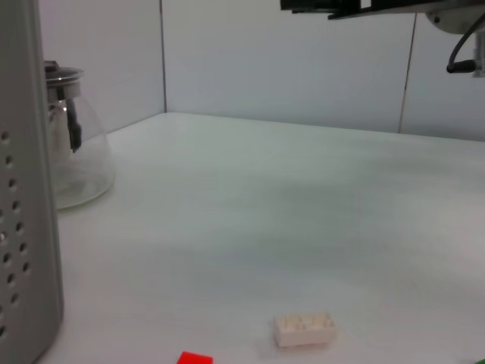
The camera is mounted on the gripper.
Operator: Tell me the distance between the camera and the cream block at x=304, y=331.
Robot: approx. 25.0 centimetres
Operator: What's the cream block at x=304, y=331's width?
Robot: approx. 1.7 centimetres
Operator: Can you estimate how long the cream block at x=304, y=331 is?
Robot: approx. 3.4 centimetres
